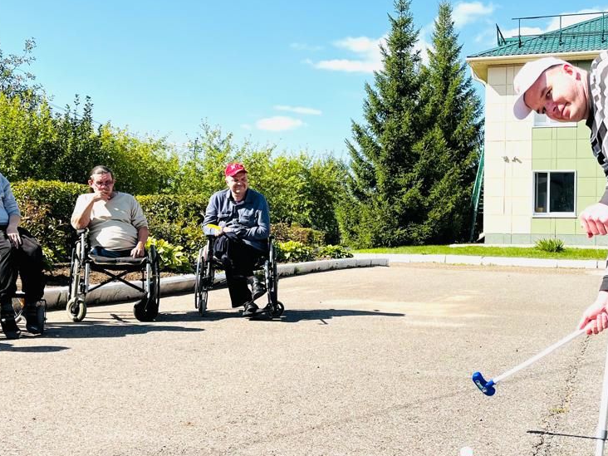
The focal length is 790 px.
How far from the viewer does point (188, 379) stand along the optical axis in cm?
503

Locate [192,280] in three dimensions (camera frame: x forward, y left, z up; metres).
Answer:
(10.81, 1.52, -0.71)

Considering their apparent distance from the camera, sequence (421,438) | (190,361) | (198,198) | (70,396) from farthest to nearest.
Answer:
(198,198) > (190,361) > (70,396) > (421,438)

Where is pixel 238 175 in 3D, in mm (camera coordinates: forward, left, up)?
(8215, 675, 546)

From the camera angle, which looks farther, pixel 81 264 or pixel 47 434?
pixel 81 264

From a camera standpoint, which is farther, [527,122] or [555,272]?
[527,122]

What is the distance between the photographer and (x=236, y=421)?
400cm

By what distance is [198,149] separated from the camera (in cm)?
2500

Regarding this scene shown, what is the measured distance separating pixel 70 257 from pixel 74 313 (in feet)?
12.6

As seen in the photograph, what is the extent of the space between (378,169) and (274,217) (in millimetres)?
5167

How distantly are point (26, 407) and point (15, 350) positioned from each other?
71.8 inches

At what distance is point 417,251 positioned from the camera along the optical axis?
21934 millimetres

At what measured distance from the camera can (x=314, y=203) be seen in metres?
26.5

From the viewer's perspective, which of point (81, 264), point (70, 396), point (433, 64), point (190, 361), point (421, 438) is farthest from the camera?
point (433, 64)

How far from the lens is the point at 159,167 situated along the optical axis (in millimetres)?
21910

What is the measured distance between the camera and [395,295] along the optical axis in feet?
34.8

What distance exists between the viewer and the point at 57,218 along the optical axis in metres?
11.2

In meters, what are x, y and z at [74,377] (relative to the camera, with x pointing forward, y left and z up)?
(5.04, 1.44, -0.94)

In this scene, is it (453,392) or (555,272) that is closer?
(453,392)

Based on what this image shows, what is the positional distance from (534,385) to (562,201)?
19.9m

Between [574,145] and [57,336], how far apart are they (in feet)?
65.1

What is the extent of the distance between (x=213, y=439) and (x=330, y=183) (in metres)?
23.6

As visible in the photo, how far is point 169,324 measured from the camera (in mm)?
7534
